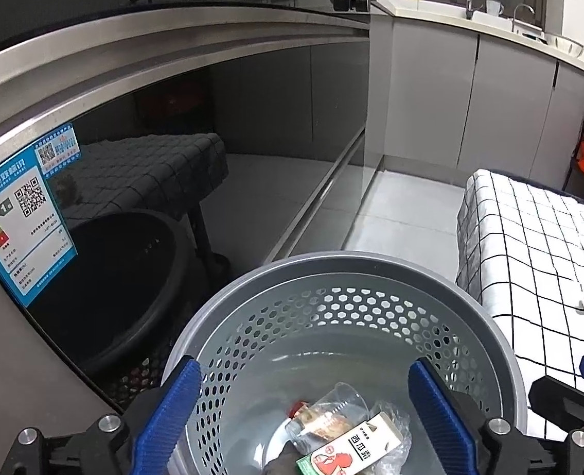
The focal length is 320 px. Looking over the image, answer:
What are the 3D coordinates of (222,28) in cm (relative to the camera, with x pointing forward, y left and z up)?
(22.2, 6.0, 18.0)

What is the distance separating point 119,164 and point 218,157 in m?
0.109

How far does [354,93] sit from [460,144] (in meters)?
0.813

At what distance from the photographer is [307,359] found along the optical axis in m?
0.344

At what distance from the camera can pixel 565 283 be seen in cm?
26.9

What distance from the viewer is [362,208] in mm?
1192

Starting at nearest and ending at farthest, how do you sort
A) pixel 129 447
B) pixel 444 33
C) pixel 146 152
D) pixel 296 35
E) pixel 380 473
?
1. pixel 129 447
2. pixel 146 152
3. pixel 380 473
4. pixel 296 35
5. pixel 444 33

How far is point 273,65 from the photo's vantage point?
1.021 feet

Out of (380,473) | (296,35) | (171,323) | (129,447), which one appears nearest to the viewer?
(129,447)

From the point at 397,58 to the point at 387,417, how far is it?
1298mm

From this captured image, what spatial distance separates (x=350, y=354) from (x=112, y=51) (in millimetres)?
363

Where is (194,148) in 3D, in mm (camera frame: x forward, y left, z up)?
(231, 75, 70)

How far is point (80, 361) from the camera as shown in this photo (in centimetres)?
15.3

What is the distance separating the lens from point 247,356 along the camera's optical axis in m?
0.292

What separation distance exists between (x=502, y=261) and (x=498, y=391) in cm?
17.2

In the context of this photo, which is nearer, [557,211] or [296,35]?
[296,35]

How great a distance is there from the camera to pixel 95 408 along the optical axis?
16.5 cm

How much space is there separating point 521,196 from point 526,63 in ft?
3.154

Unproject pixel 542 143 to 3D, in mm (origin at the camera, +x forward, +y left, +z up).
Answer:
(1010, -1074, 455)

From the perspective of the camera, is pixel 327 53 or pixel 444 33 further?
pixel 444 33

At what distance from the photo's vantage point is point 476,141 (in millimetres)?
1171

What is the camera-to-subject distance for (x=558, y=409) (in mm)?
81

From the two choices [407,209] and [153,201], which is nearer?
[153,201]
